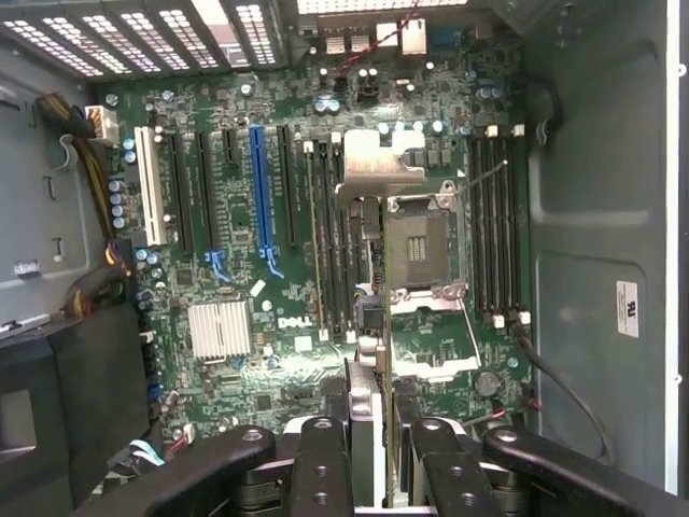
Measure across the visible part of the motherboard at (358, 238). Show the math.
Physical span: about 30.3 cm
Endpoints: (136, 263), (527, 220)
Span in the image = sqrt((527 - 136)^2 + (263 - 220)^2) = 393 px
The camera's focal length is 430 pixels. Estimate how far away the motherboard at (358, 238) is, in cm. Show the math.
Depth = focal length * physical span / span in the image = 430 * 30.3 / 393 = 33.2 cm
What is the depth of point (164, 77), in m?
0.311
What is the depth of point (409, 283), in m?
0.333
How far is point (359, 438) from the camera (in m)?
0.119
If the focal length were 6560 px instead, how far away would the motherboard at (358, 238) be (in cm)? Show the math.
Depth = focal length * physical span / span in the image = 6560 * 30.3 / 393 = 505.8 cm
